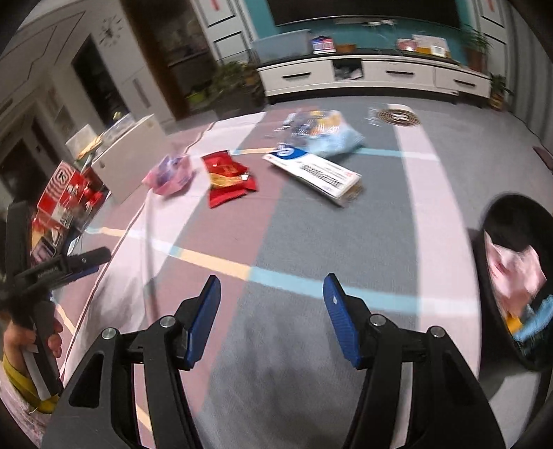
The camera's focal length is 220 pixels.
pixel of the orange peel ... orange peel not found
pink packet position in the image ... <170, 173>
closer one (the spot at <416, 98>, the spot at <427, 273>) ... the spot at <427, 273>
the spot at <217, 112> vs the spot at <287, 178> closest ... the spot at <287, 178>
